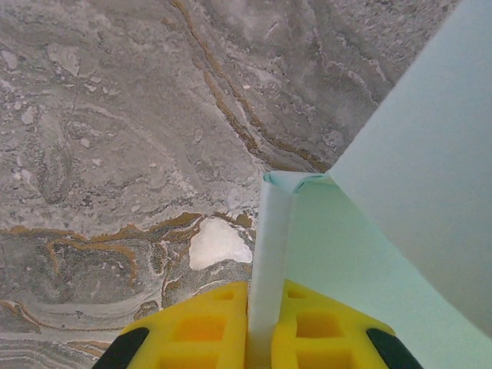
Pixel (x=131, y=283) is 0.0 in above the work surface.
